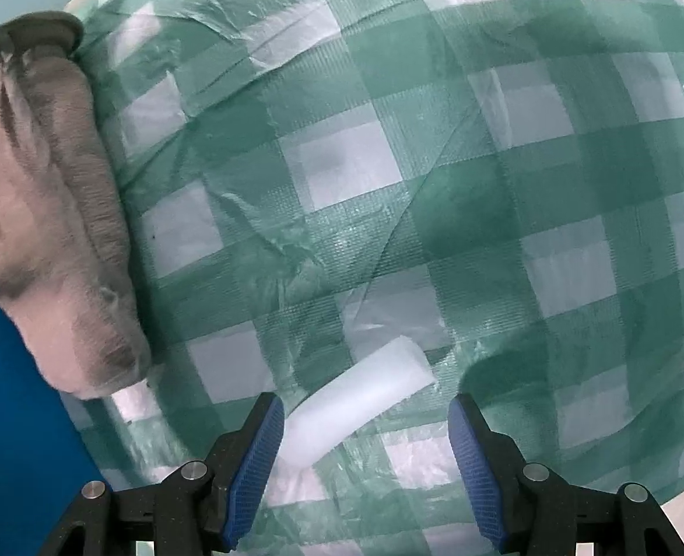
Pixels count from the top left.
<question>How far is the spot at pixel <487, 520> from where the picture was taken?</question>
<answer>Approx. 0.065 m</answer>
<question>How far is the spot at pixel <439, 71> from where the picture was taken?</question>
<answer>Approx. 0.108 m</answer>
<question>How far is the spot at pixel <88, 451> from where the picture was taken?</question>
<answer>Approx. 0.178 m</answer>
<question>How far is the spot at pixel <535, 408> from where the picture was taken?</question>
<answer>Approx. 0.117 m</answer>
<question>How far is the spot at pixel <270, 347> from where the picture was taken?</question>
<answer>Approx. 0.135 m</answer>
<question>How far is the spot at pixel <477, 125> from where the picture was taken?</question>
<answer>Approx. 0.108 m</answer>
